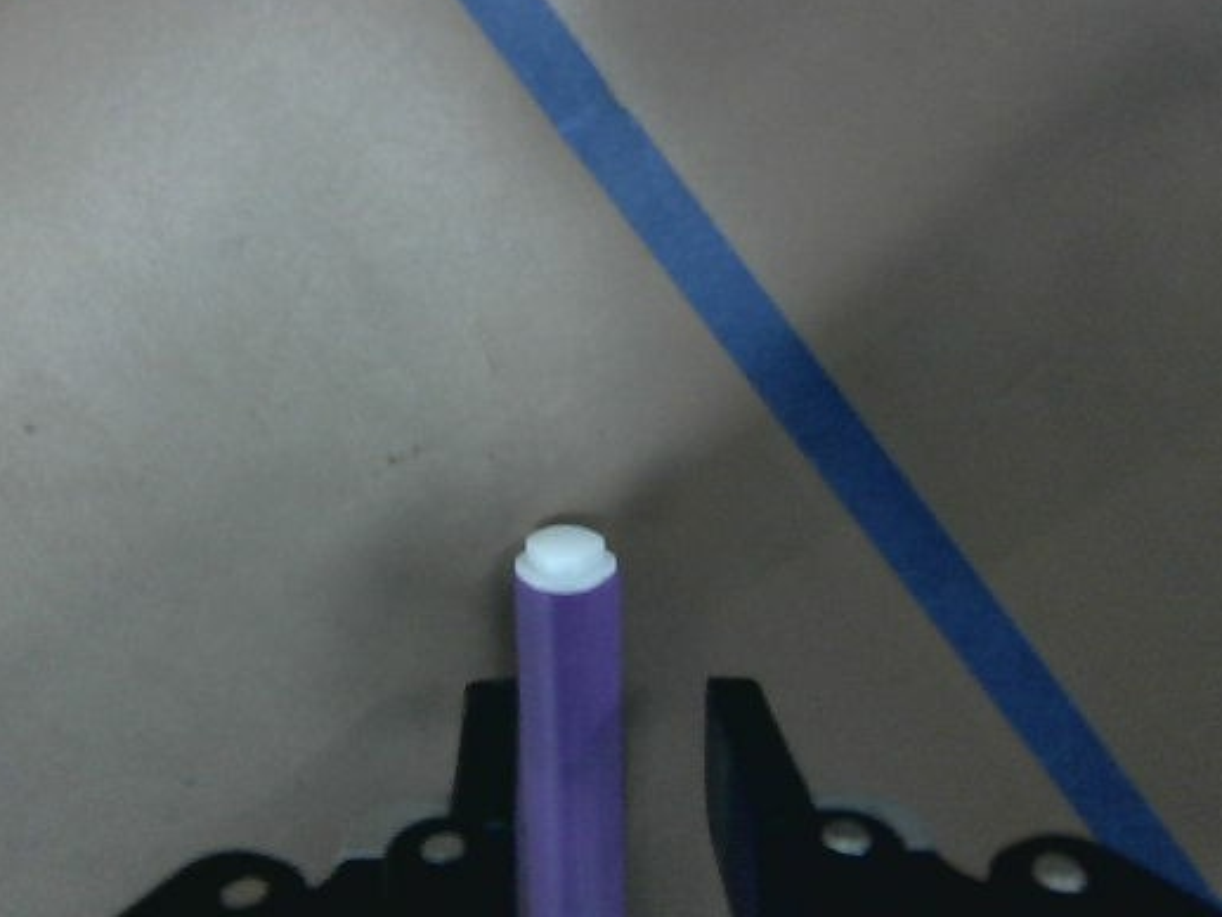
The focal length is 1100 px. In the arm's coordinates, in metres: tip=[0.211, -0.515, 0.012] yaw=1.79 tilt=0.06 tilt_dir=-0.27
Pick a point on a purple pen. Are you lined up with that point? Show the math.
Purple pen: at (570, 844)
Going straight down, the gripper lands at: (610, 733)
Offset right in the image: about -0.006 m
Offset up in the image: about -0.018 m
Image right, in the arm's axes = (cos(yaw), sin(yaw)) = (cos(1.79), sin(1.79)) = (-0.217, 0.976)
Image up, in the arm's axes = (-sin(yaw), cos(yaw)) = (-0.976, -0.217)
Move = offset right * image right + offset up * image up = -0.006 * (-0.217, 0.976) + (-0.018) * (-0.976, -0.217) = (0.019, -0.002) m
Target = tip + move = (0.211, -0.515) + (0.019, -0.002) = (0.230, -0.517) m
Length of the move = sqrt(0.019^2 + (-0.002)^2) = 0.019 m
Lined up (within 0.02 m)? 0.019 < 0.02, so yes
